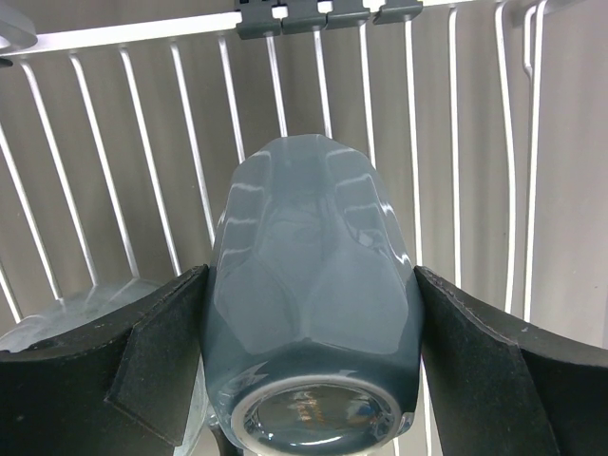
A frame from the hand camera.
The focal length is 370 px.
> With the camera turning rightward, would whatever is at the centre of the current view leave the shot later or earlier than the silver dish rack @ [142, 143]?
[A] earlier [B] later
B
> Where would you grab the silver dish rack @ [142, 143], its left or right side, to pull it in toward the middle of the image?
[A] right [B] left
A
